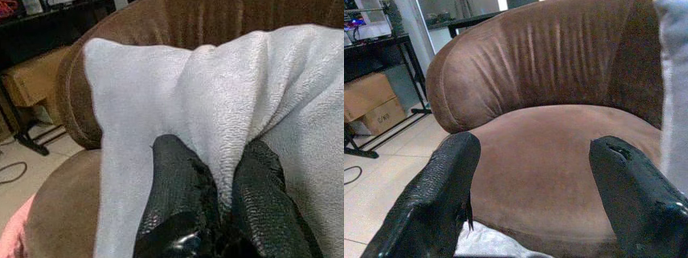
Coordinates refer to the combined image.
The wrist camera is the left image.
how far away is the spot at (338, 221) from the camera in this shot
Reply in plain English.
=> The distance between the lens and the spot at (338, 221) is 3.2 inches.
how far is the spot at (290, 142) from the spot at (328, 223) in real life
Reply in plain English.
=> The 3D distance between the spot at (328, 223) and the spot at (290, 142) comes to 0.9 inches.
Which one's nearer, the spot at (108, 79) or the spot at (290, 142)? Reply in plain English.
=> Comparing the spot at (108, 79) with the spot at (290, 142), the nearer to the camera is the spot at (290, 142).
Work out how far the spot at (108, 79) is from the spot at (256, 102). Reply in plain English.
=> The estimated distance from the spot at (256, 102) to the spot at (108, 79) is 3.2 inches.
